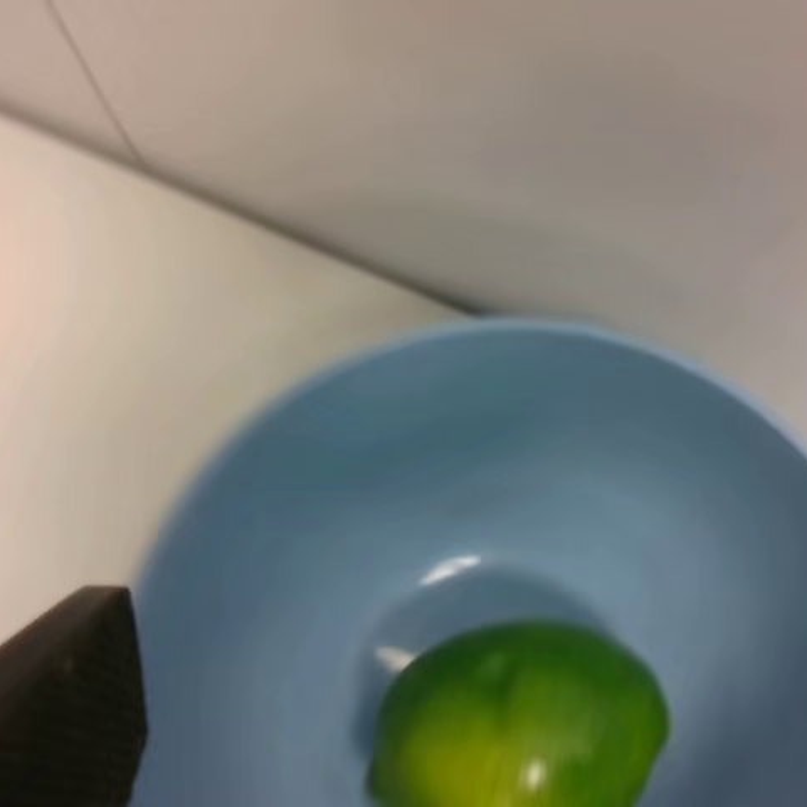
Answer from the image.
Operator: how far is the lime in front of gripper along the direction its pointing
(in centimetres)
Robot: 10.1 cm forward.
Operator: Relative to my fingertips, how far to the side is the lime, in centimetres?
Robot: About 0.6 cm to the right.
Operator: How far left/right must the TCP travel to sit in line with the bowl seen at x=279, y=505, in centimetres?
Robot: Around 6.2 cm to the left.
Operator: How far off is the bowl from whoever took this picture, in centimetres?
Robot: It's 29.7 cm away.
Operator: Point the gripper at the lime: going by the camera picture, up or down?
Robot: Down, in the camera frame.
